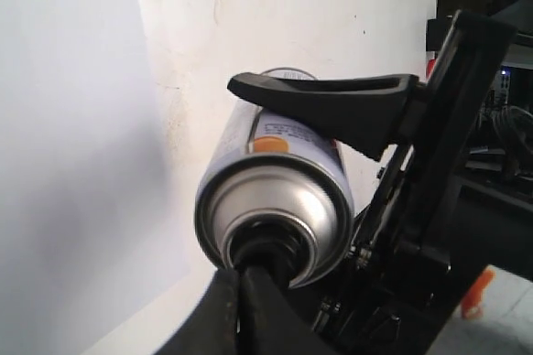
### Please estimate the fingertips' distance from the spray can located at x=275, y=203.
4.9 cm

### Is the paper located at x=63, y=242 left or right of the robot hand?
left

### With 6 cm more along my pointing direction, would I still be short of the paper located at x=63, y=242? True or false?
true

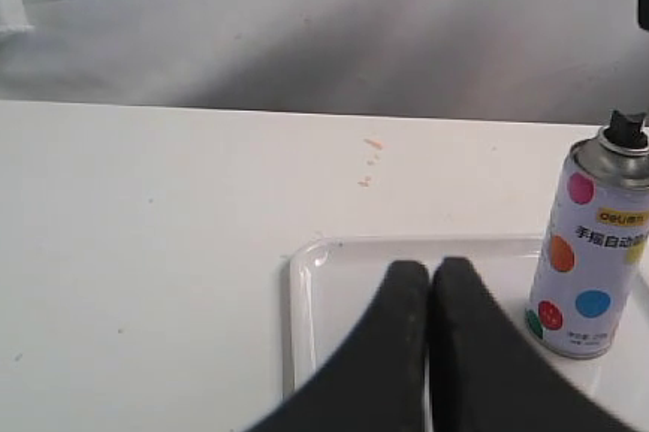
### Please estimate the fingertips' distance from the spray can located at x=610, y=192.
32.5 cm

